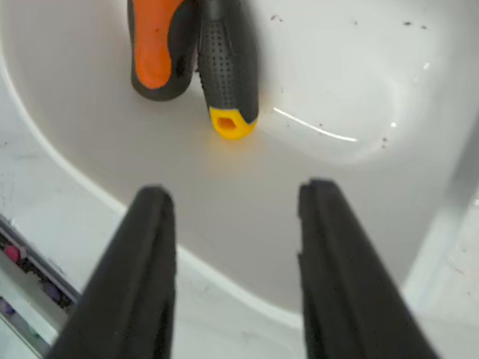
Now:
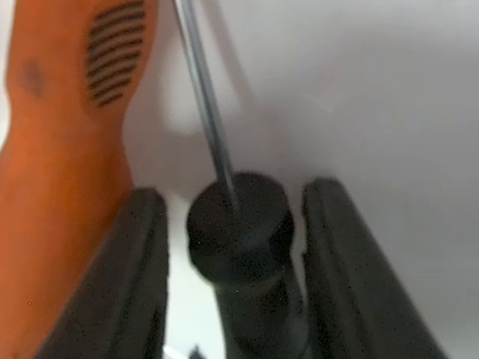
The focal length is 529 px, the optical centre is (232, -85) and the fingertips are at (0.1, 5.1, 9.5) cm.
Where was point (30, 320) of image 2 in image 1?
[163, 11]
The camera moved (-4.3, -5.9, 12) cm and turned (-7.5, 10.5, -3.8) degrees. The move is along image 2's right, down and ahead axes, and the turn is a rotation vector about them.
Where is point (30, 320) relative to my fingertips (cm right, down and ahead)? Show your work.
Same point in image 1: (163, 11)
Lens distortion: small
With the camera's turn undone = (163, 11) rotated by (7.5, -10.5, 3.8) degrees = (58, -65)
Parallax in y = -65 - 320 = -385 px
Pixels from centre = -65 - (-85) = 20 px
Depth = (focal length * move down - pixels from centre * move ahead) / parallax = (529 * (-5.9) - 20 * 12) / (-385) = (-3121.1 - 240) / (-385) = -3361.1 / (-385) = 8.7 cm
Right of the camera ≈ -3.3 cm
Down from the camera ≈ 6.3 cm
Offset = (right, down, depth) - fingertips = (-3.3, 6.3, 8.7) - (0.1, 5.1, 9.5) = (-3.4, 1.2, -0.8) cm
Between the fingers? maybe
